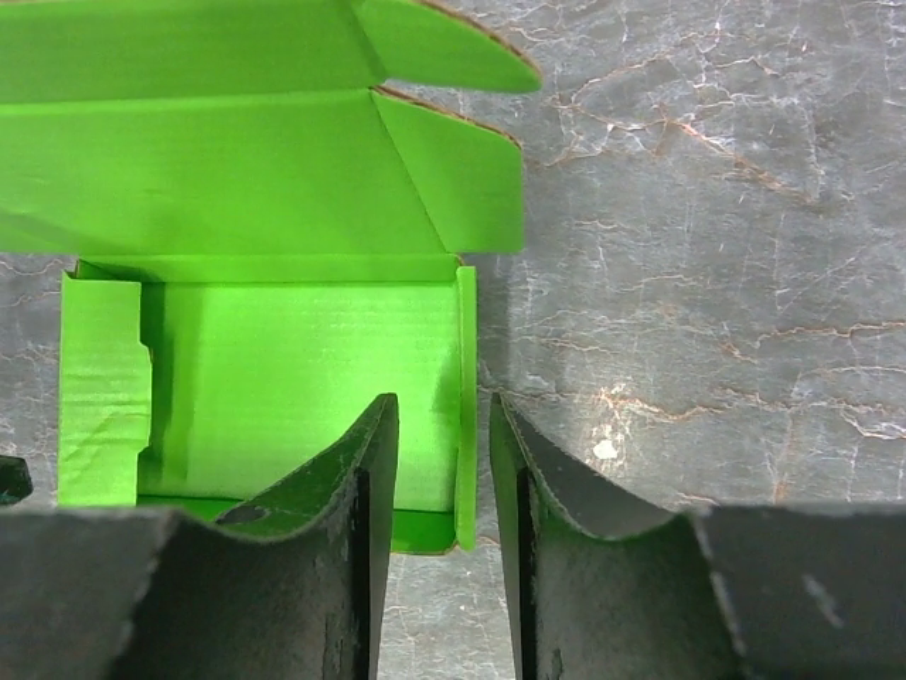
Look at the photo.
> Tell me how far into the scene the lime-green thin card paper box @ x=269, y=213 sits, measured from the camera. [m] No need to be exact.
0.13 meters
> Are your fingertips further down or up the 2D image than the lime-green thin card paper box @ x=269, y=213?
down
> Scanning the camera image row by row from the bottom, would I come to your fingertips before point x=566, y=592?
no
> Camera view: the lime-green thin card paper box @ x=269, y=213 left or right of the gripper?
left
